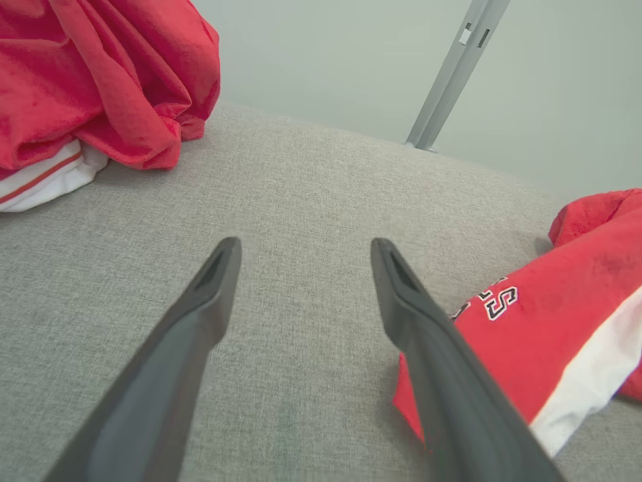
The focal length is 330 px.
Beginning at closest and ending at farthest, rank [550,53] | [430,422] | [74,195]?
[430,422]
[74,195]
[550,53]

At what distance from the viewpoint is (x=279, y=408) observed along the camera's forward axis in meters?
0.15

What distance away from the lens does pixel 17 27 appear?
0.533 ft

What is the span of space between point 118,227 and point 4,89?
0.10m

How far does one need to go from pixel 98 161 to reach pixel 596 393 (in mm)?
310

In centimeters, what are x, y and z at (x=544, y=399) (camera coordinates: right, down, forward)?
(9.8, 6.9, 14.9)

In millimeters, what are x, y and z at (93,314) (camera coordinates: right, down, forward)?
(-111, 36, 152)

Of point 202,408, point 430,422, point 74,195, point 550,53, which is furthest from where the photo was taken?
point 550,53

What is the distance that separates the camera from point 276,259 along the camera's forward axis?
8.12 inches

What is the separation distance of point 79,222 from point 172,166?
0.07m

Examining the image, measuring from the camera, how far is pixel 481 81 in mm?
616

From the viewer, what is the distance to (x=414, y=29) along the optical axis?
53.6 cm

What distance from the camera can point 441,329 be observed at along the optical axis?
0.08 m

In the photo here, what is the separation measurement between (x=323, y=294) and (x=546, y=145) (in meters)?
0.76

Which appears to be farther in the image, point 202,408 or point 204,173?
point 204,173

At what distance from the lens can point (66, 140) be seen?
17.8 centimetres

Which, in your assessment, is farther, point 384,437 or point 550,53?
point 550,53

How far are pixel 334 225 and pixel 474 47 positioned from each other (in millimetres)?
517

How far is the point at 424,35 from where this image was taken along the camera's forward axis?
54.3 cm

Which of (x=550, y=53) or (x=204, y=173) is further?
(x=550, y=53)

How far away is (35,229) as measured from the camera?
17.1cm

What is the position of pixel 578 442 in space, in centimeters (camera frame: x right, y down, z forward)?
(13.8, 10.8, 18.1)

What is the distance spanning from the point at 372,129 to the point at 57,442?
64.1cm
